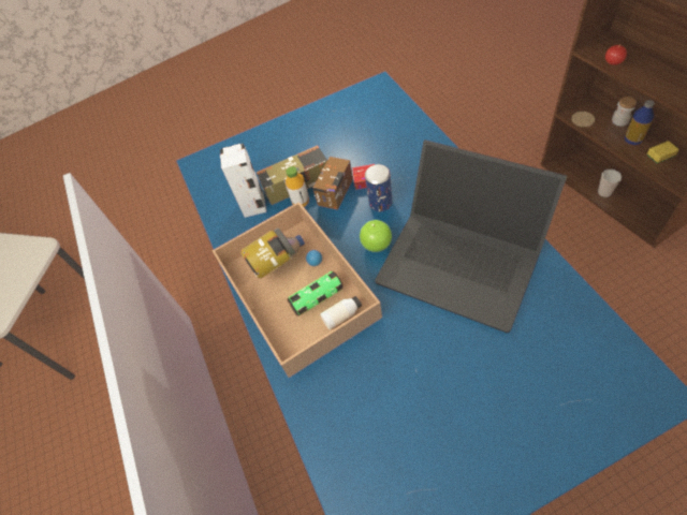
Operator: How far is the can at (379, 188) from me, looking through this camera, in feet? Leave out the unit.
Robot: 4
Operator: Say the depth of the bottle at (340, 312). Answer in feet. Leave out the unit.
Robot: 4
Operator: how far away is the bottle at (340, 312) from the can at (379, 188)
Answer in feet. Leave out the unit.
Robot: 1
